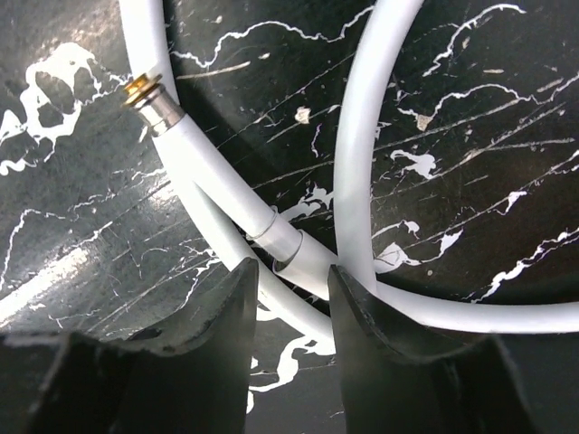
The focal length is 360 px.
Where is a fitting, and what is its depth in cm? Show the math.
Location: (149, 99)
Edge pixels: (139, 114), (167, 92)
Span in the image = √((167 - 139)² + (114 - 92)²) = 36 px
Real span ≈ 1.2 cm
Depth = focal length · real span / span in the image = 360 · 1.2 / 36 = 12.0 cm
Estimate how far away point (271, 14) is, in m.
0.127
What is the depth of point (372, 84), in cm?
12.1
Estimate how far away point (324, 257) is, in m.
0.154
